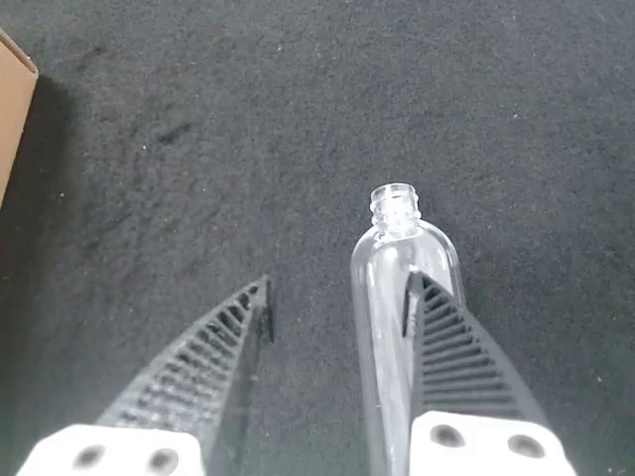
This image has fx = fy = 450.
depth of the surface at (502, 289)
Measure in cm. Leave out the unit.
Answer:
19.1
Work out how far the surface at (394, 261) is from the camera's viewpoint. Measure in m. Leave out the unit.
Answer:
0.169
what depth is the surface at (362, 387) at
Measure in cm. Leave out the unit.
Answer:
18.4
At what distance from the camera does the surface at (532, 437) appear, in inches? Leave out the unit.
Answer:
3.1
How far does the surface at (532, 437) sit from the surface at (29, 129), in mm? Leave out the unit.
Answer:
267
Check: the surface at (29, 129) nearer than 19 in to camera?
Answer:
Yes
